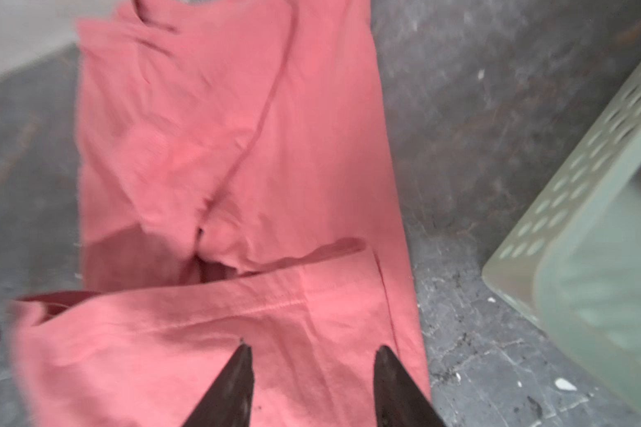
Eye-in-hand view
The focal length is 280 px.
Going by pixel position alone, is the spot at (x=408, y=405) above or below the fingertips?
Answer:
The spot at (x=408, y=405) appears below the fingertips in the picture.
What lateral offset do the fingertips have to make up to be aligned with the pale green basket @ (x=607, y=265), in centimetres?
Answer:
16.4 centimetres right, roughly.
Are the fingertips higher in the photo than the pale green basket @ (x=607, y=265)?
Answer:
No.
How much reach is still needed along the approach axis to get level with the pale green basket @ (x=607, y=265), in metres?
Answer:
Estimated 0.058 metres.
